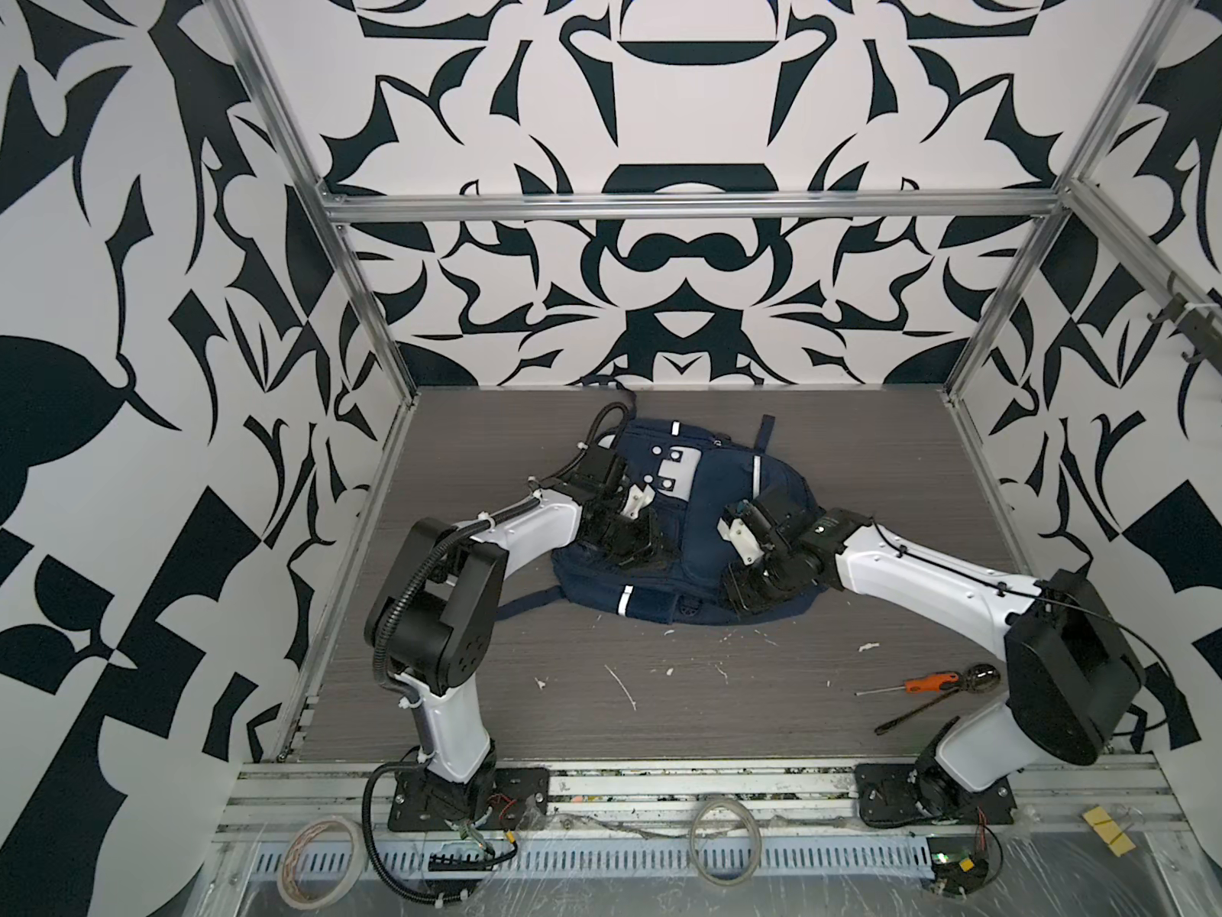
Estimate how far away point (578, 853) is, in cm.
71.6
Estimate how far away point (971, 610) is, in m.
0.494
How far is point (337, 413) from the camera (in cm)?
103.2
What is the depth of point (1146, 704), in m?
0.799
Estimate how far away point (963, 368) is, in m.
1.223
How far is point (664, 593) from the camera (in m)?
0.902
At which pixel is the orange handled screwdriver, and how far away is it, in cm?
(918, 685), 83.6 cm
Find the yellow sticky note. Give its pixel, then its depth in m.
(1108, 830), 0.721 m
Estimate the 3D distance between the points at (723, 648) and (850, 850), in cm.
29.2
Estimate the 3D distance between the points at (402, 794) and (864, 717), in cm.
63.4
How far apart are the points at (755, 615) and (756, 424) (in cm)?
44.1
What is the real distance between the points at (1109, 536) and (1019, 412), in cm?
29.2
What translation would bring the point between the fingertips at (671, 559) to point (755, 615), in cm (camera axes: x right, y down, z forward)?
12.6, 7.7, -3.9
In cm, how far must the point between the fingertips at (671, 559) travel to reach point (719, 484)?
15.5
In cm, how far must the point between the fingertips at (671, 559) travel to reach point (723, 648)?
15.6
